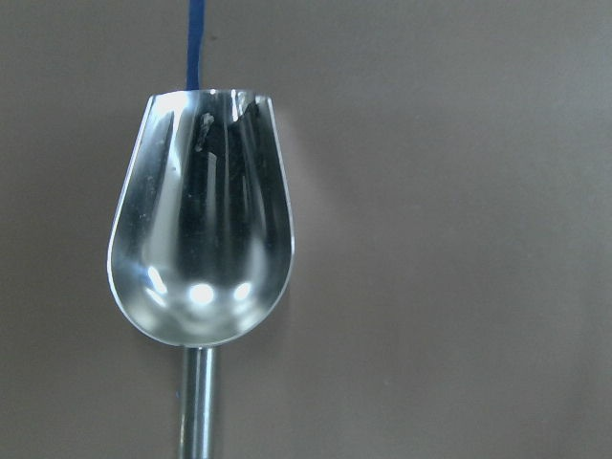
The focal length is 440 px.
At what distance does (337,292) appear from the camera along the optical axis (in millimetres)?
266

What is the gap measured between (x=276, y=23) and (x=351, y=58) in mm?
50

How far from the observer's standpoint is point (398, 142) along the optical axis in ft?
0.86

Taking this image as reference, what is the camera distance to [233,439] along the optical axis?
0.885 feet

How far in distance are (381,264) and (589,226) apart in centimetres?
12.2

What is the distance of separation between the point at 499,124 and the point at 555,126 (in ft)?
0.10

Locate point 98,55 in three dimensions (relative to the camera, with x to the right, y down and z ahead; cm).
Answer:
(-13.0, -10.7, 27.5)

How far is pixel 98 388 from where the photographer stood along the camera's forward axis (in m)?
0.28

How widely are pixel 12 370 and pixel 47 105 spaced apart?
0.555 ft

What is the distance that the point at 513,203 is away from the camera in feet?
0.85

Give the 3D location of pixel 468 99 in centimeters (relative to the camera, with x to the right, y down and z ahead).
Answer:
(9.4, -7.5, 25.9)

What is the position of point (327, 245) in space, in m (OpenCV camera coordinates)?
(0.012, 0.010, 0.266)

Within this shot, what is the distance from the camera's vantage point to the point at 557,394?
0.26 m

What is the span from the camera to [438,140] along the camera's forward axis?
0.856ft

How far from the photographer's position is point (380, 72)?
0.863 ft

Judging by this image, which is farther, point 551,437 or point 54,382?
point 54,382

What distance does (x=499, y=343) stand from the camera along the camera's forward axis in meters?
0.26

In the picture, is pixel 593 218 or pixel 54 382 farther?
pixel 54 382

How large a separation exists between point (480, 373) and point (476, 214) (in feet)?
0.31
